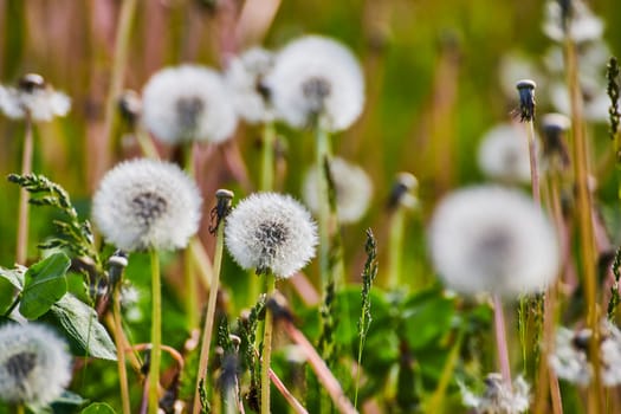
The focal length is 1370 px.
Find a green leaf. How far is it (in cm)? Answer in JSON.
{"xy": [83, 328], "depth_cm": 53.9}
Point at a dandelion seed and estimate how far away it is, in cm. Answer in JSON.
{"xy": [492, 243], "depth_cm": 44.2}
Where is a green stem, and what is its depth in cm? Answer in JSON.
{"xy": [24, 194], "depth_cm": 62.8}
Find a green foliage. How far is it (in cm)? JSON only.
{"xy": [44, 285], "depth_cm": 51.6}
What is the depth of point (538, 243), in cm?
44.0
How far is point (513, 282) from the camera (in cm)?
44.1
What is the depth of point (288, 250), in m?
0.513
